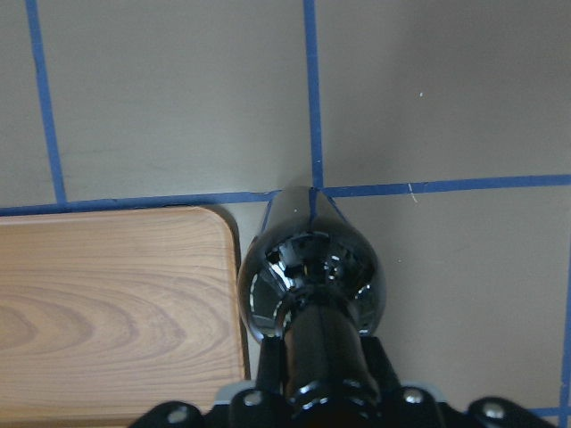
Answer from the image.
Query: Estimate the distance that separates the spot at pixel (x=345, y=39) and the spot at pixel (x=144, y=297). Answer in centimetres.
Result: 30.4 centimeters
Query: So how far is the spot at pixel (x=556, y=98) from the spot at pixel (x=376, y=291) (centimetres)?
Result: 29.2 centimeters
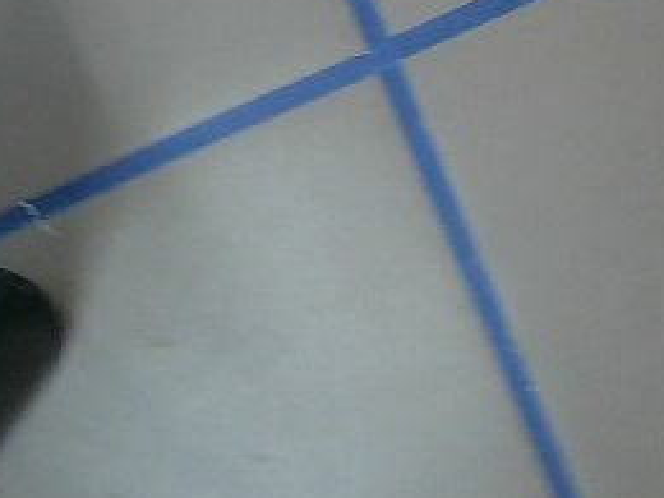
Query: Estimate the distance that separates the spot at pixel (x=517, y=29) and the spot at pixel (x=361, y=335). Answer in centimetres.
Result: 13.8 centimeters
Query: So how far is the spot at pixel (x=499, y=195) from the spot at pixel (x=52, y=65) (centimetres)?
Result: 18.4 centimeters
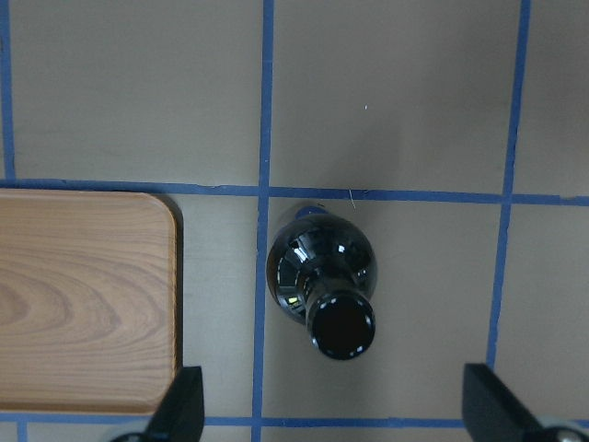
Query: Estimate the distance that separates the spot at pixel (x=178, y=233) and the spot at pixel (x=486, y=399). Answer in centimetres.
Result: 33.9 centimeters
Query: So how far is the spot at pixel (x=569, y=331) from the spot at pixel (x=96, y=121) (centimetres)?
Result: 52.1 centimeters
